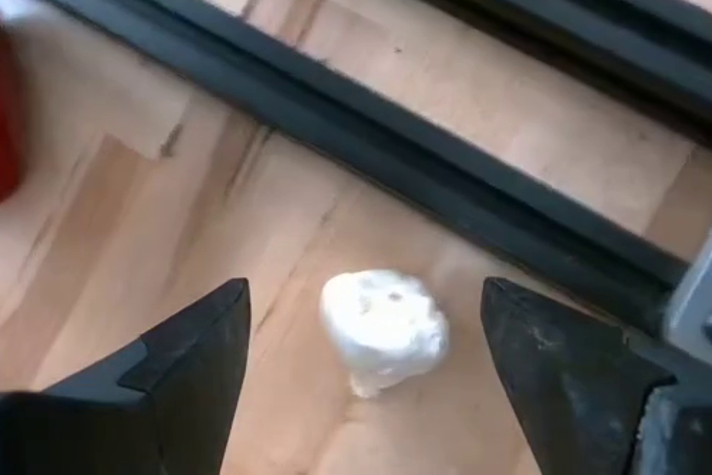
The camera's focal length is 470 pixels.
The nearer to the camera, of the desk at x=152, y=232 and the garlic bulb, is the garlic bulb.
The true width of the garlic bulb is 3.0 centimeters.
